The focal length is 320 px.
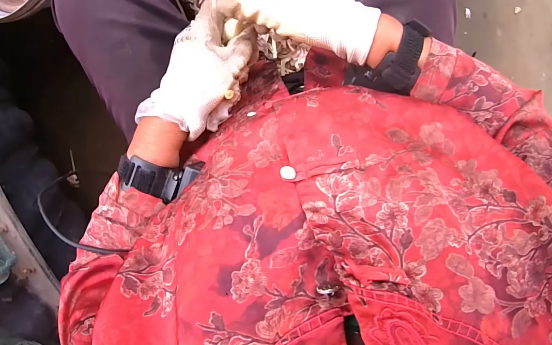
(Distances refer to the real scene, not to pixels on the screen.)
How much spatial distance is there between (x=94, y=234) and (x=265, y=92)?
0.226 m

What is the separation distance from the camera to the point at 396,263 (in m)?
0.171

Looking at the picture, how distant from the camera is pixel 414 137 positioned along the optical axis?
0.709 ft

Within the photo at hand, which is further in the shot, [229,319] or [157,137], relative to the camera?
[157,137]

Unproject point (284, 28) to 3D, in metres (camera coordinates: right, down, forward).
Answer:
(0.009, -0.119, 0.245)

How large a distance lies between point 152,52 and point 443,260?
1.059ft

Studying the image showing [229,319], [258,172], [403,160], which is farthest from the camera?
[258,172]

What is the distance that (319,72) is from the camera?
13.12 inches

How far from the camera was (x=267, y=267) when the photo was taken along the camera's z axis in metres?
0.185

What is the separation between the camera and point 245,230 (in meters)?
0.198

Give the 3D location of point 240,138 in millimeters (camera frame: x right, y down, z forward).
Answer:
(-26, -26, 238)

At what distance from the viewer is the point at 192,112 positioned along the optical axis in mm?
270

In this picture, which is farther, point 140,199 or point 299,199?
point 140,199

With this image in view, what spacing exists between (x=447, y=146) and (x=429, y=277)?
0.099 metres

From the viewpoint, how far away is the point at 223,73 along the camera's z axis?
10.83 inches

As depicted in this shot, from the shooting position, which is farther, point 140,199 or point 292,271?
point 140,199

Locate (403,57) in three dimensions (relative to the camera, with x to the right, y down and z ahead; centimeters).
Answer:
(10.5, -8.9, 22.9)

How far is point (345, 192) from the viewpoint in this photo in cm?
20.8

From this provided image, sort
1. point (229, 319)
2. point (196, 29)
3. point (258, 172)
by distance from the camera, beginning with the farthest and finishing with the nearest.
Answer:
1. point (196, 29)
2. point (258, 172)
3. point (229, 319)

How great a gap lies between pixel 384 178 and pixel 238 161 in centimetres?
10.3

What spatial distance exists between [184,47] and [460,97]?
0.249 meters

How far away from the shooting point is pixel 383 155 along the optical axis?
0.206 metres

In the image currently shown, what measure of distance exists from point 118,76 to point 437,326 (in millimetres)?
361
